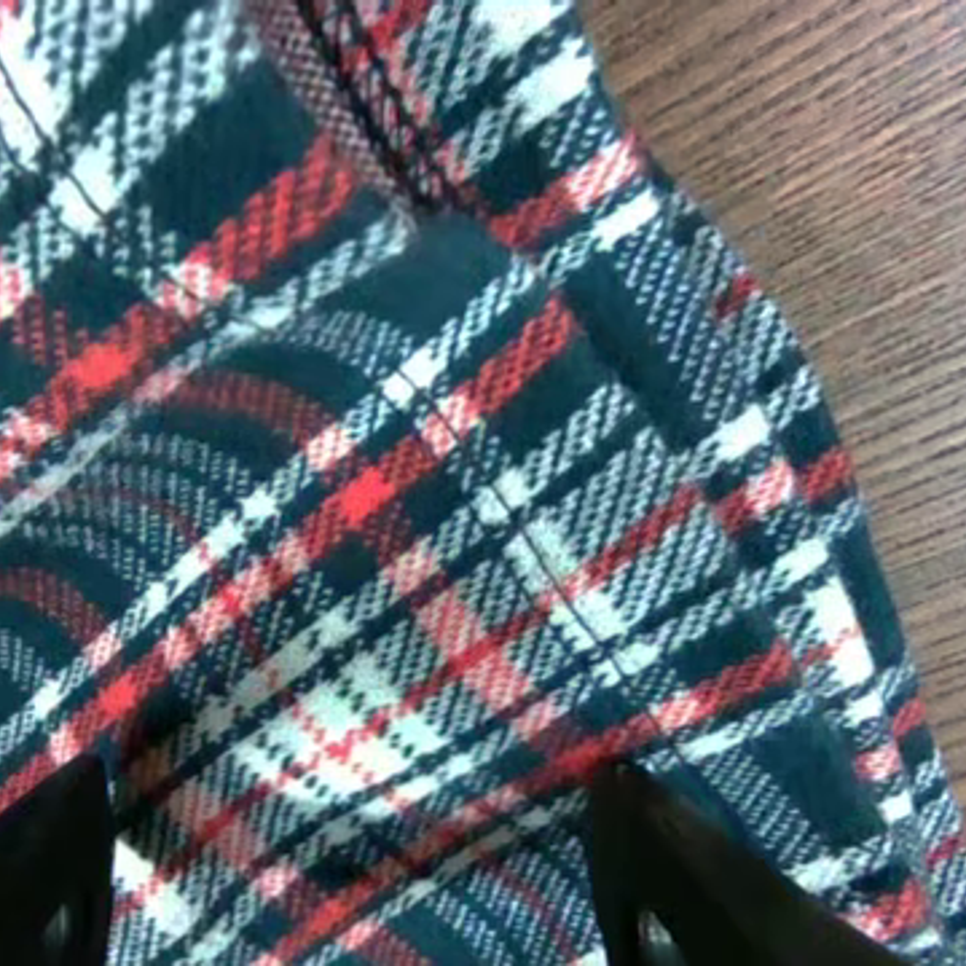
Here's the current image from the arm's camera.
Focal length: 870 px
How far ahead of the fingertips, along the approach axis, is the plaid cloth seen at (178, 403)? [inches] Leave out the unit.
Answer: 0.5
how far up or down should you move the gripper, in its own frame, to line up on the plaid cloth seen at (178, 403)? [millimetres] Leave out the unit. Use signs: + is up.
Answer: 41
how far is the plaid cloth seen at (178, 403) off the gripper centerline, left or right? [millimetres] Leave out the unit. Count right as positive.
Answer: -20
